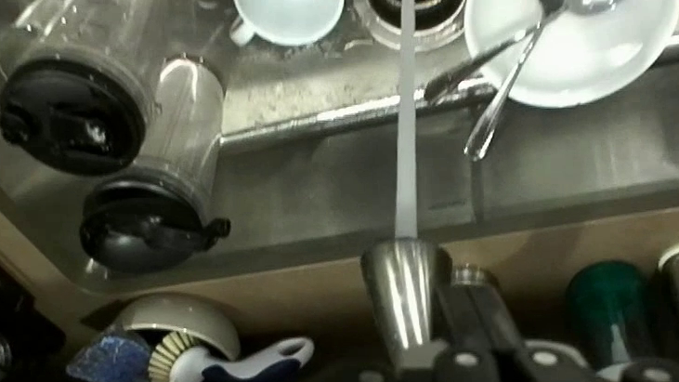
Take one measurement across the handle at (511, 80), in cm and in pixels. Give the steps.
Real size ≈ 13.3 cm
Opposite edges: (470, 158), (547, 15)
Size in the image = √((547 − 470)² + (158 − 15)²) = 162 px
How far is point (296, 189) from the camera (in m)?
0.680
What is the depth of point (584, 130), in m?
0.615
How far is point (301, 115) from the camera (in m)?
0.706
